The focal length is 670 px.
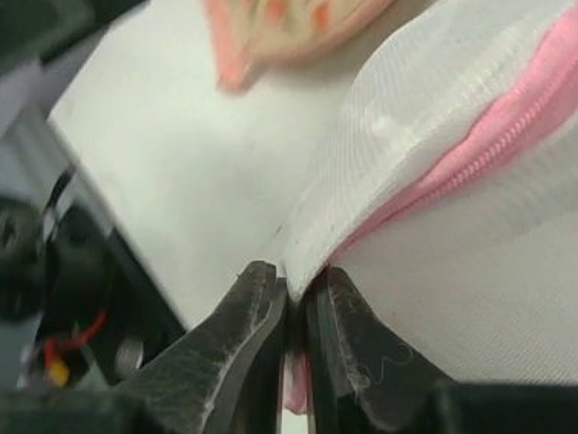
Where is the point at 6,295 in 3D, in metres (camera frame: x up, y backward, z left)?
(-0.057, -0.496, 0.207)

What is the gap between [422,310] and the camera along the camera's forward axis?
0.439 ft

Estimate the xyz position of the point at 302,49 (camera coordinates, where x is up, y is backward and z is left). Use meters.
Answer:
(0.123, -0.487, -0.010)

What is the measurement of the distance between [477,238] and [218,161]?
44.7 centimetres

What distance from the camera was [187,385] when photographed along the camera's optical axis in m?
0.08

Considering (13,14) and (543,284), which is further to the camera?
(13,14)

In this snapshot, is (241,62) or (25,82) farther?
(25,82)

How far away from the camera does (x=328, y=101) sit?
51.2 cm

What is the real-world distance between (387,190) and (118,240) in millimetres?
514

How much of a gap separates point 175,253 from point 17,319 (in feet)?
0.43

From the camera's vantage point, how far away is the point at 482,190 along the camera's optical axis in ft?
0.41

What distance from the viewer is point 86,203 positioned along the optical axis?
651mm

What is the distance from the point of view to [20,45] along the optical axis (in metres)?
0.27

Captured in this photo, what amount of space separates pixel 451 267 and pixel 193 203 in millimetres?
449

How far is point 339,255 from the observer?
0.13 meters

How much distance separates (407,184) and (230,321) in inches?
1.64

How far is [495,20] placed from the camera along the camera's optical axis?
0.409 ft

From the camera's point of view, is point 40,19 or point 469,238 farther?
point 40,19

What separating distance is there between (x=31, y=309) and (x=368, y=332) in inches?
18.45

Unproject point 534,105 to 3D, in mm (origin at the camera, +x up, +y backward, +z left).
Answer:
(20, -114, -43)

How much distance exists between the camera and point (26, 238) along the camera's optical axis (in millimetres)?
501

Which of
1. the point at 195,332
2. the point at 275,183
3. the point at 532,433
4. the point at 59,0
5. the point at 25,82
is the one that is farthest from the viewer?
the point at 25,82

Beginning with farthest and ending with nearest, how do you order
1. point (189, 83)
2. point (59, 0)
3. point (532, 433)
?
1. point (189, 83)
2. point (59, 0)
3. point (532, 433)
